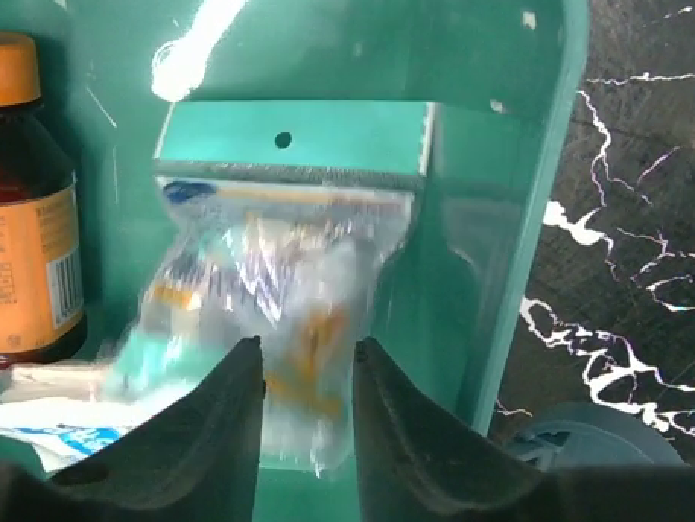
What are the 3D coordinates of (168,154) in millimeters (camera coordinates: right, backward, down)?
(-51, -184, -30)

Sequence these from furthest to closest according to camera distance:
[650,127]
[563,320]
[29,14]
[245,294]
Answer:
[563,320]
[650,127]
[29,14]
[245,294]

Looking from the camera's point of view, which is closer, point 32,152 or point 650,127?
point 32,152

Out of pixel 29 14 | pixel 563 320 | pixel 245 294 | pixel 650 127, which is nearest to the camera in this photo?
pixel 245 294

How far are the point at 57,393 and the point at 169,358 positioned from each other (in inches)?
1.42

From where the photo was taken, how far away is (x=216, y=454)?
8.2 cm

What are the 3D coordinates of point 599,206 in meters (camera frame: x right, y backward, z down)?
(0.086, -0.230, -0.019)

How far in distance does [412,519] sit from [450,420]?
0.122 ft

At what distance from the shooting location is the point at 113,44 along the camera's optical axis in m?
0.197

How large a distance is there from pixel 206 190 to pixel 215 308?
3.2 cm

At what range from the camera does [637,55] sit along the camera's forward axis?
209 mm

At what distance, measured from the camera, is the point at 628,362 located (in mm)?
258

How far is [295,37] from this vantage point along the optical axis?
199mm

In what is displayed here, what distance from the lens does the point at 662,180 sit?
0.745ft

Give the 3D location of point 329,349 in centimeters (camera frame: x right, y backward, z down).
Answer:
(-0.5, -16.4, 2.2)

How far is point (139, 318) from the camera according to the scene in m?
0.176

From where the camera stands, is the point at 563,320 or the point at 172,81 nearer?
the point at 172,81

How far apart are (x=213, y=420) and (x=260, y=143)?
0.340ft

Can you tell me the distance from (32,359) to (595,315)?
19.5 cm

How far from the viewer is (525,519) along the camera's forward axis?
4.0 centimetres

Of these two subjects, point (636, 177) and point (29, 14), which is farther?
point (636, 177)

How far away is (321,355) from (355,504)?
4.40 inches

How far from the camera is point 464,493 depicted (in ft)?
0.223
